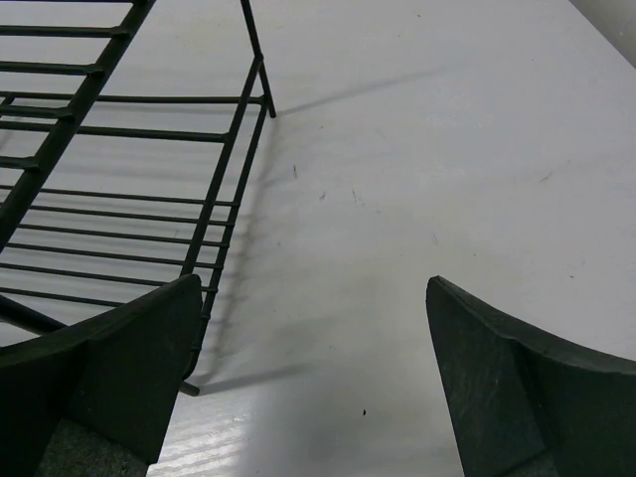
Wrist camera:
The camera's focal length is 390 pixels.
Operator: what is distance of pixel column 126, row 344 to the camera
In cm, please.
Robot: 9.7 centimeters
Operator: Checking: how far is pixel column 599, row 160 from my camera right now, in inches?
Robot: 10.0 inches
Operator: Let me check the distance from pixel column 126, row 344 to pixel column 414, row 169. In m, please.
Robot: 0.208 meters
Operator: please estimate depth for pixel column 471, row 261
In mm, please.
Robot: 224 millimeters
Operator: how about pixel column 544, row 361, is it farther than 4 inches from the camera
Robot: no
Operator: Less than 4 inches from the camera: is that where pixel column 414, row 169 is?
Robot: no
